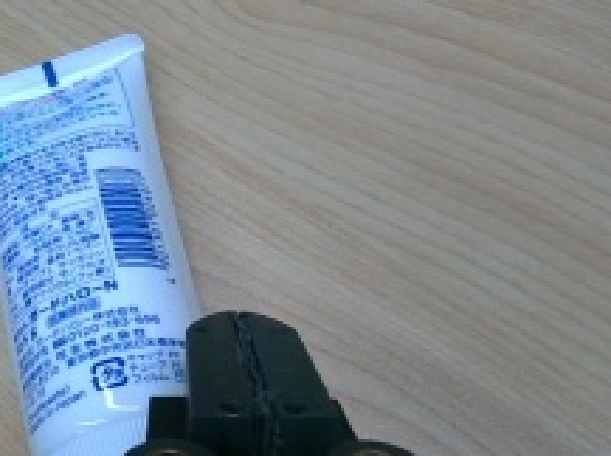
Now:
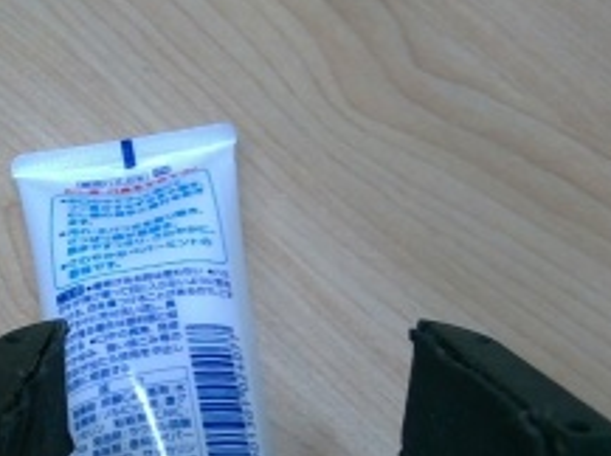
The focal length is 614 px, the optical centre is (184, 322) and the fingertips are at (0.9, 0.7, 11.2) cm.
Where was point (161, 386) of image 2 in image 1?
[73, 215]
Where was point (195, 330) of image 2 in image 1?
[104, 173]
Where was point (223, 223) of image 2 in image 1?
[131, 102]
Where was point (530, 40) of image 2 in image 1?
out of view
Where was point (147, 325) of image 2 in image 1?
[61, 176]
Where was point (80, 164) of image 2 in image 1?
[9, 90]
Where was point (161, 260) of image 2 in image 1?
[73, 130]
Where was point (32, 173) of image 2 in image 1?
out of view
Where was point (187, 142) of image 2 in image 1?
[100, 55]
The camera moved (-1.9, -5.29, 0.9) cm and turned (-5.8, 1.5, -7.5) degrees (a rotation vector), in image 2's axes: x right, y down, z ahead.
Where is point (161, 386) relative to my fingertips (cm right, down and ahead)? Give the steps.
Match in image 1: (73, 215)
Lens distortion: small
Without the rotation = (73, 215) rotated by (5.8, -1.5, 7.5) degrees = (73, 134)
Shift in y = 134 - 386 = -252 px
Pixels from centre = 134 - 322 = -188 px
Depth = (focal length * move down - pixels from centre * move ahead) / shift = (614 * (-5.29) - (-188) * 0.9) / (-252) = (-3248.06 - (-169.2)) / (-252) = -3078.86 / (-252) = 12.2 cm
Right of the camera = (x - centre x) * depth / focal length = (161 - 184) * 12.2 / 614 = -0.5 cm
Down from the camera = (y - centre y) * depth / focal length = (386 - 322) * 12.2 / 614 = 1.3 cm
From the fingertips = (right, down, depth) - fingertips = (-0.5, 1.3, 12.2) - (0.9, 0.7, 11.2) = (-1.4, 0.6, 1.0) cm
Would closing now pinch that exact spot? maybe
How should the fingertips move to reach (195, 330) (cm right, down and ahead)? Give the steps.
Match in image 1: (104, 173)
Lens distortion: small
Without the rotation = (104, 173) rotated by (5.8, -1.5, 7.5) degrees = (110, 94)
Shift in y = 94 - 330 = -236 px
Pixels from centre = 94 - 322 = -228 px
Depth = (focal length * move down - pixels from centre * move ahead) / shift = (614 * (-5.29) - (-228) * 0.9) / (-236) = (-3248.06 - (-205.2)) / (-236) = -3042.86 / (-236) = 12.9 cm
Right of the camera = (x - centre x) * depth / focal length = (195 - 184) * 12.9 / 614 = 0.2 cm
Down from the camera = (y - centre y) * depth / focal length = (330 - 322) * 12.9 / 614 = 0.2 cm
From the fingertips = (right, down, depth) - fingertips = (0.2, 0.2, 12.9) - (0.9, 0.7, 11.2) = (-0.7, -0.5, 1.7) cm
Would closing now pinch that exact spot? no
